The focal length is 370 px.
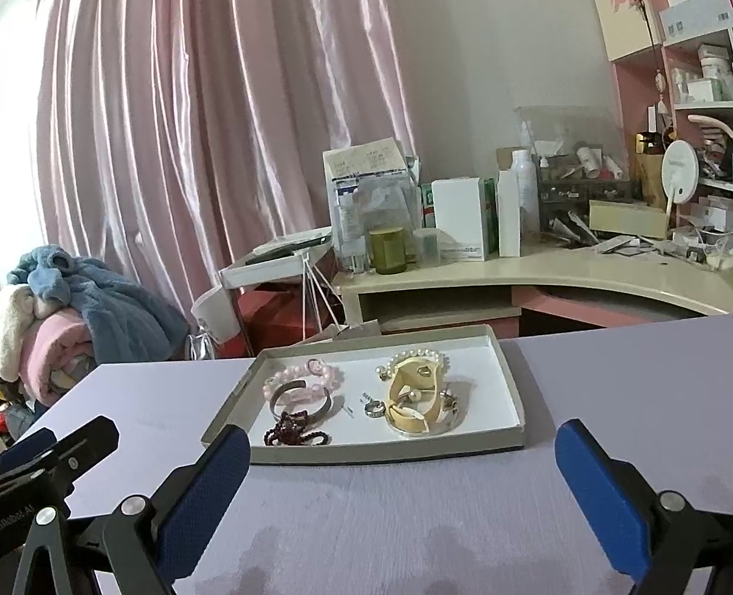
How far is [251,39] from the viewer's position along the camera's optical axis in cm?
87.5

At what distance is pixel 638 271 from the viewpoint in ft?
1.946

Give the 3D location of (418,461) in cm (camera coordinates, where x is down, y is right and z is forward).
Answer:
(13.6, 4.1, 28.2)

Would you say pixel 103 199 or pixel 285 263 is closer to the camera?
pixel 285 263

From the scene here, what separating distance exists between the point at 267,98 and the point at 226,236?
1.490 feet

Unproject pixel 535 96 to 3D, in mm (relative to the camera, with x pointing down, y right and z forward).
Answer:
(-638, 503, 931)

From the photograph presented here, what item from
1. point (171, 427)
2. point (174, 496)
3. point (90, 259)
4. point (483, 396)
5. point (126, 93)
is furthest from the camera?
point (90, 259)

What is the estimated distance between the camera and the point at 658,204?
0.763m

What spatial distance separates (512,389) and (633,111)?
1.161 meters

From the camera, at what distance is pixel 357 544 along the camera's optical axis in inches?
8.45

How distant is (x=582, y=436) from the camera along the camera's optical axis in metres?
0.084

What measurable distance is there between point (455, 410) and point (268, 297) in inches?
27.20

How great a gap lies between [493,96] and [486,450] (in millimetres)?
1049

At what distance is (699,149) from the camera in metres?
0.579

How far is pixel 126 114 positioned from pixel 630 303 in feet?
5.248

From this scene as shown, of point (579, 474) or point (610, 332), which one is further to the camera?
point (610, 332)

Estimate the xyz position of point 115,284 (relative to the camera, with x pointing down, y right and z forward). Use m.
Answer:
(-0.059, -0.880, 1.069)

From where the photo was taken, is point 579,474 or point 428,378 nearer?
point 579,474

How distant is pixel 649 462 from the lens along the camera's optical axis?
0.204m

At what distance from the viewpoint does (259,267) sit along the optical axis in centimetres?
75.3

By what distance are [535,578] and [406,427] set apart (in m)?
0.179

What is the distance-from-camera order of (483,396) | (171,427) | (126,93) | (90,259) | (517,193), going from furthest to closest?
(90,259), (126,93), (517,193), (171,427), (483,396)

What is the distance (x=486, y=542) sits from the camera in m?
0.194
